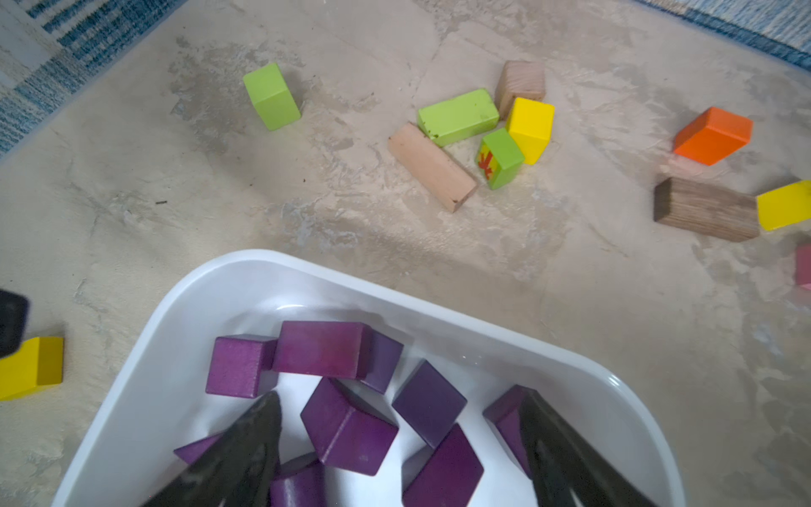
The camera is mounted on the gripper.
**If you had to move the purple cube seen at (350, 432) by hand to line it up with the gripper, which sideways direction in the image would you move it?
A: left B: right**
B: right

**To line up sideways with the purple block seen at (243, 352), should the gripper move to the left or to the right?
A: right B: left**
B: left

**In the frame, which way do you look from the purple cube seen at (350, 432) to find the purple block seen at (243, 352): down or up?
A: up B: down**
A: up

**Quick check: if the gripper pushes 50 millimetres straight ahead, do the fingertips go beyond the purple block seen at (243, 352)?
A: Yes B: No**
B: No

